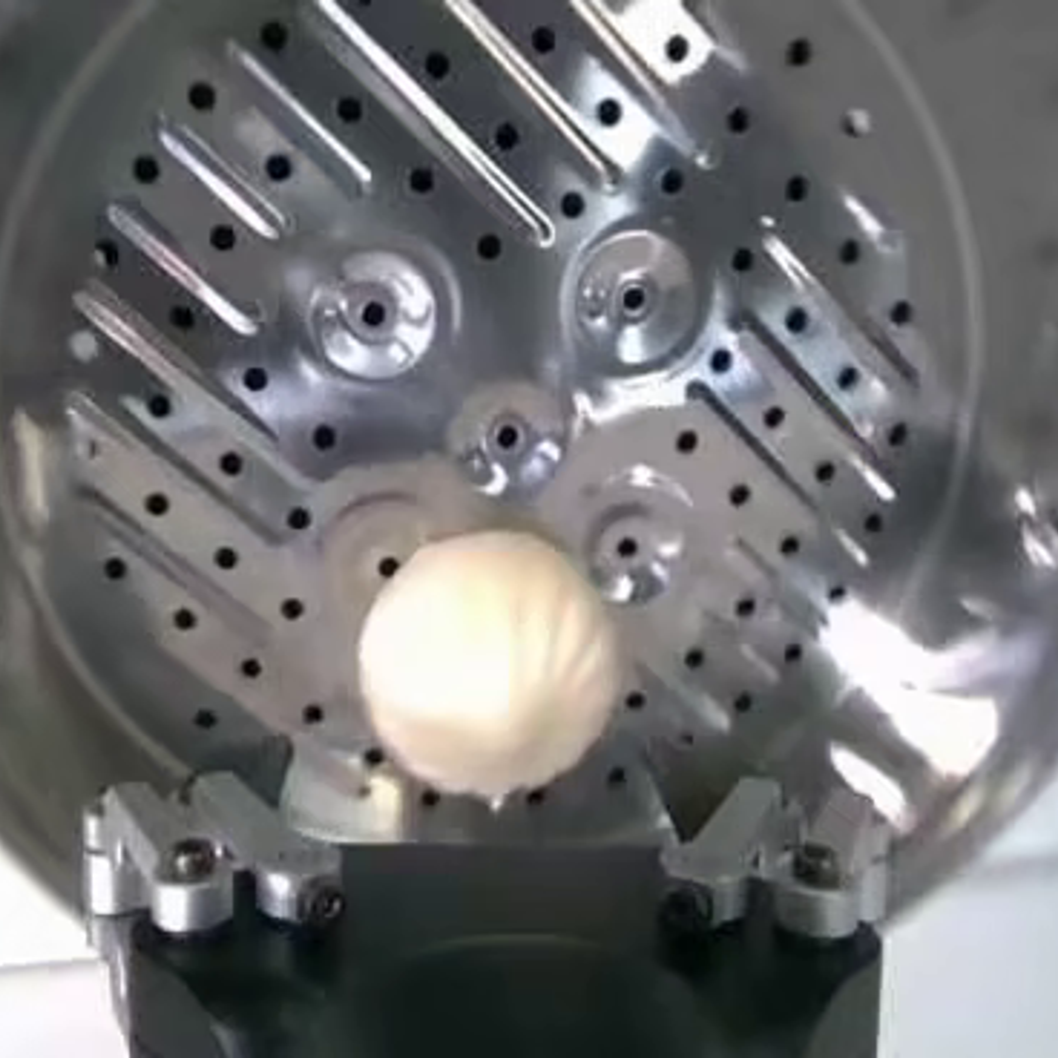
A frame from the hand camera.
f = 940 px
1. How much is the width of the baozi @ 490,662?
Options: 74 millimetres | 134 millimetres
74 millimetres
2. Depth of the steamer @ 792,346 from the viewer?
Options: 493 millimetres | 269 millimetres | 901 millimetres
269 millimetres
3. How far away from the viewer does the baozi @ 490,662 sit?
Options: 249 millimetres | 380 millimetres
249 millimetres
4. What is the Euclidean distance between the steamer @ 792,346 and the baozi @ 490,662?
Options: 69 millimetres | 126 millimetres
126 millimetres
